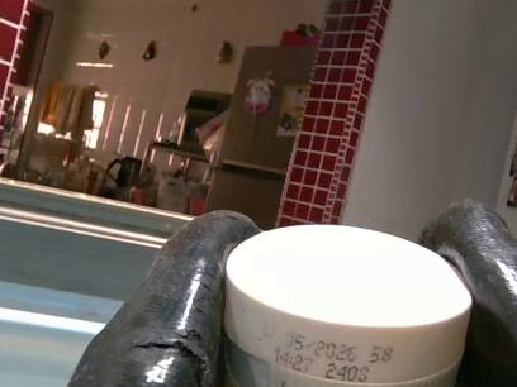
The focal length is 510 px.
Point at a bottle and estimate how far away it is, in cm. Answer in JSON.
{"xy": [346, 321], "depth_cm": 6.1}
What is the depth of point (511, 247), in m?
0.074
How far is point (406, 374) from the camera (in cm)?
6.3
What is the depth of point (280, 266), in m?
0.075
